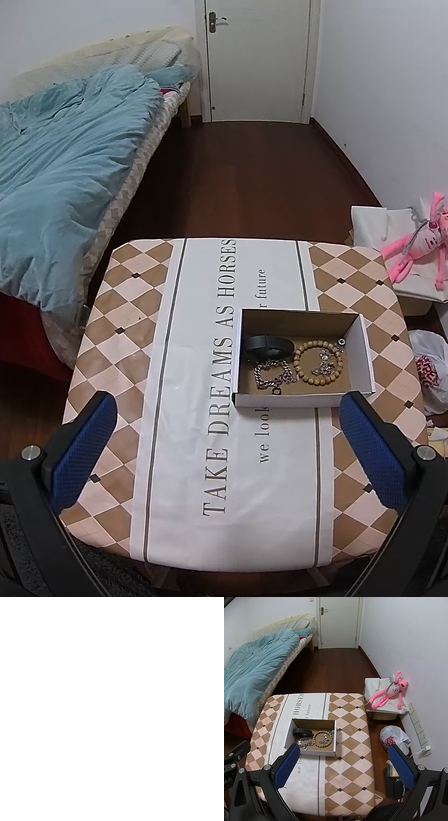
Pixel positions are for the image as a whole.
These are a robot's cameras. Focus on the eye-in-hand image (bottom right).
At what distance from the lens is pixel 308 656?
1954 millimetres

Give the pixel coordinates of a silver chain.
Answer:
(304, 743)

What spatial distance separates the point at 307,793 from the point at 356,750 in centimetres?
25.2

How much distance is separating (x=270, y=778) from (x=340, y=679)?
142.6cm

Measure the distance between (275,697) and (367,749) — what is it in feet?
1.924

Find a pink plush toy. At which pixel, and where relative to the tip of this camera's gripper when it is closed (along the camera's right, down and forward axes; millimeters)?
(389, 690), offset (457, -215, 720)

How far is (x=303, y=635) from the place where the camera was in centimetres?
144.9

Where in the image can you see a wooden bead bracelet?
(322, 739)

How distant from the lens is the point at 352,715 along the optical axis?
485 millimetres

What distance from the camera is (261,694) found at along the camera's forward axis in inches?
22.13

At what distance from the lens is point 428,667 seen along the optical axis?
0.466 meters

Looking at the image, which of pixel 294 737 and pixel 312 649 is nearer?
pixel 294 737

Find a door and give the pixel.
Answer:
[339,621]

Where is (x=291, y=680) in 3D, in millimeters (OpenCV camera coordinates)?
(-656, -426, 1439)

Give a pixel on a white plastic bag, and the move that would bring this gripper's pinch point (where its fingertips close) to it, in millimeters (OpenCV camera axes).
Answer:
(395, 738), offset (423, 169, 543)

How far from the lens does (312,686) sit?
4.377 ft

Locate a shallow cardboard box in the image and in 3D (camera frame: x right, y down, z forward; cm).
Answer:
(289,733), at (-17.6, 9.0, 36.8)

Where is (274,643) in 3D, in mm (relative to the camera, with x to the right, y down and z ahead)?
(-971, -1022, 1202)

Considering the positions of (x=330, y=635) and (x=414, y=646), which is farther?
(x=330, y=635)

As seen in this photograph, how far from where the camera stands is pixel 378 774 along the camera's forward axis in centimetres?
66.1

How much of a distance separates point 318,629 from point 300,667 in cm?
103.4

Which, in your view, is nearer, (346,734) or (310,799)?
(310,799)

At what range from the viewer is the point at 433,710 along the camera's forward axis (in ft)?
1.526
